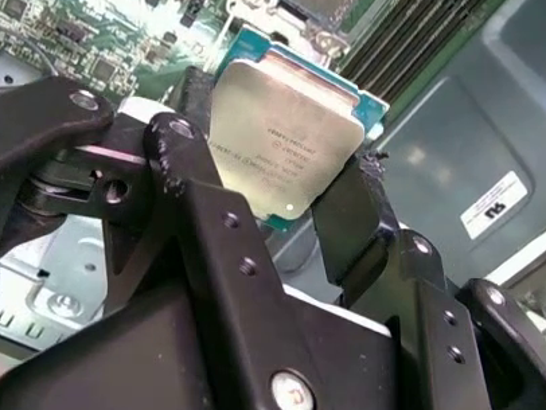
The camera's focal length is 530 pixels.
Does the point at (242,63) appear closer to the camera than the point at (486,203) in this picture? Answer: Yes.
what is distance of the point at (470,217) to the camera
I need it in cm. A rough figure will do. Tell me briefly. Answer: The point at (470,217) sits about 24 cm away.
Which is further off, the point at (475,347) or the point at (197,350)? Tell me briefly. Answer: Farther: the point at (475,347)
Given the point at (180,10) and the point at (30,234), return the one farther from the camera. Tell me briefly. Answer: It's the point at (180,10).
